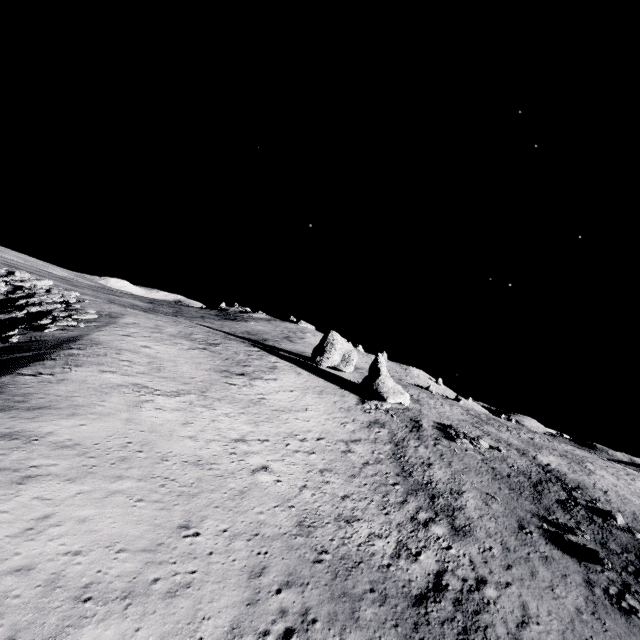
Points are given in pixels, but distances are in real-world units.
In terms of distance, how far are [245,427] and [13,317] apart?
91.5 feet

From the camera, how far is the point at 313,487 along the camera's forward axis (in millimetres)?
21016

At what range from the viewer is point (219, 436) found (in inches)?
865

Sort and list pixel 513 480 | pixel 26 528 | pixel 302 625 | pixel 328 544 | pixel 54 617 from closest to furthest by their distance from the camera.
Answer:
1. pixel 54 617
2. pixel 26 528
3. pixel 302 625
4. pixel 328 544
5. pixel 513 480

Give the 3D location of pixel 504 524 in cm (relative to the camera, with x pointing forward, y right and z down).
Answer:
(2362, 1362, 1510)

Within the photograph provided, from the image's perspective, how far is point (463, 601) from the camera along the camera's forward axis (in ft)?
51.0

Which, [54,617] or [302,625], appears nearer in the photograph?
[54,617]

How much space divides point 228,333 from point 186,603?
5774 cm

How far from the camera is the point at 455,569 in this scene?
58.2 feet

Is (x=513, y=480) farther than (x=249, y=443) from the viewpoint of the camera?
Yes

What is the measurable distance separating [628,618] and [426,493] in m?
11.6

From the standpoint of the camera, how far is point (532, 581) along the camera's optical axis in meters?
18.4

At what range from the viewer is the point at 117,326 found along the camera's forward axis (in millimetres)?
34031

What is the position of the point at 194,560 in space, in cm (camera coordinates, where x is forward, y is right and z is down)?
(1211, -475, 910)

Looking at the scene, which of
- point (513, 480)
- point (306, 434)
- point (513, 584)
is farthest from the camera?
point (513, 480)

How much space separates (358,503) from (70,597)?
634 inches

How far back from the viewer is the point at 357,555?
16.5m

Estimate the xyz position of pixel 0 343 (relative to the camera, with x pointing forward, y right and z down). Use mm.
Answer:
(25203, -25164, 1851)

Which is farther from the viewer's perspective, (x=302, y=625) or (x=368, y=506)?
(x=368, y=506)

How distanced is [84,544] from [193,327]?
42.5 m

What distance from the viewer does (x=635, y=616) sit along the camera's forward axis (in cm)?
1744

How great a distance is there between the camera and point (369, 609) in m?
13.3

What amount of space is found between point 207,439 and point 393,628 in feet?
45.6
